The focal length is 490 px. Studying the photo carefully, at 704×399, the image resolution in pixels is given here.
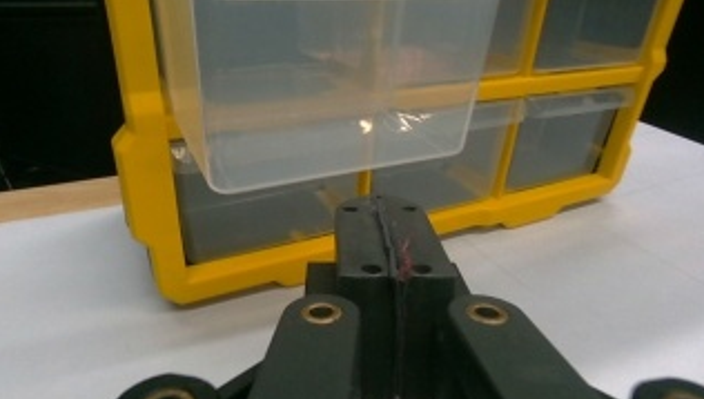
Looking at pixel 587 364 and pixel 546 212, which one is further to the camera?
pixel 546 212

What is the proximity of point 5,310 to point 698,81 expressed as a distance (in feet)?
4.83

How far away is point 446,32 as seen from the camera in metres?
0.18

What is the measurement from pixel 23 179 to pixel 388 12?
6.136 ft

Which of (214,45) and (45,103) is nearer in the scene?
(214,45)

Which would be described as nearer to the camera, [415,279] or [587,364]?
[415,279]

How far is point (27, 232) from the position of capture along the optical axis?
34.7 cm

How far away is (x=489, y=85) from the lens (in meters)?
0.33

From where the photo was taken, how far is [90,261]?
0.32 meters

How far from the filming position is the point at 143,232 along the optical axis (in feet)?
0.81

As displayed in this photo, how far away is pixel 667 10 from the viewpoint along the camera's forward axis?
37.3cm

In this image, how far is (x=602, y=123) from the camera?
417mm

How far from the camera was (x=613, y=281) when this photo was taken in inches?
13.54

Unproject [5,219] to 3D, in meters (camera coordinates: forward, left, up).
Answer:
(0.389, 0.291, -0.017)

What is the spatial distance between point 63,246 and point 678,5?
1.602 ft

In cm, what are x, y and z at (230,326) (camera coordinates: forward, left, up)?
(27.8, 7.1, -7.4)

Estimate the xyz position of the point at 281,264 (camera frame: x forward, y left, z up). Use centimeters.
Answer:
(30.2, 4.4, -4.1)

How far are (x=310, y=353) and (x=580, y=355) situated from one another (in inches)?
10.32

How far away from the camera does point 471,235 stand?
15.24 inches

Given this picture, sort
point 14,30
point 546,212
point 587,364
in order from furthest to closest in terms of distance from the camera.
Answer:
point 14,30, point 546,212, point 587,364

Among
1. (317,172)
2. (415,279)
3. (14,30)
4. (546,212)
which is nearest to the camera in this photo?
(415,279)

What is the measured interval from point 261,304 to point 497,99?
208mm

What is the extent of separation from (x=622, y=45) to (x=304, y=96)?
0.31m
